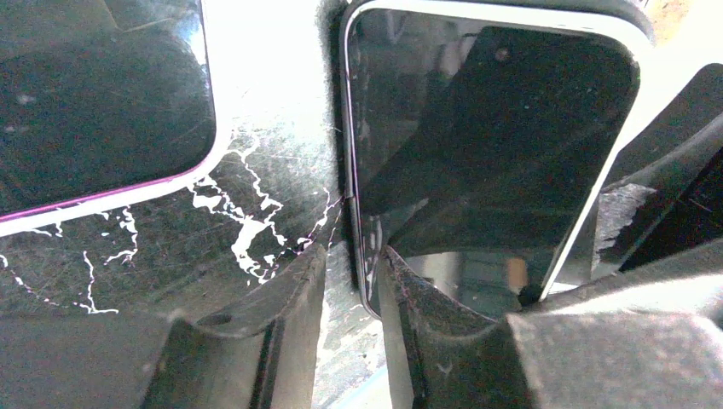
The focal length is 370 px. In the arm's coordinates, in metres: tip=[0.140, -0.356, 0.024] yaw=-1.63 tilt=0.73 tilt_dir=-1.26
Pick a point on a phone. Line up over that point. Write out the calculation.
Phone: at (490, 87)
Going straight down, the gripper lands at: (335, 241)
Error right in the image ≈ 0.023 m
Error up in the image ≈ 0.070 m
Image right, in the arm's axes = (cos(yaw), sin(yaw)) = (cos(-1.63), sin(-1.63)) = (-0.059, -0.998)
Image up, in the arm's axes = (-sin(yaw), cos(yaw)) = (0.998, -0.059)
Move = error right × image right + error up × image up = 0.023 × (-0.059, -0.998) + 0.070 × (0.998, -0.059) = (0.069, -0.027) m
New position = tip + move = (0.140, -0.356) + (0.069, -0.027) = (0.209, -0.383) m
Distance to move = √(0.069² + (-0.027)²) = 0.074 m
Lined up already (within 0.02 m)? 0.074 ≥ 0.02, so no
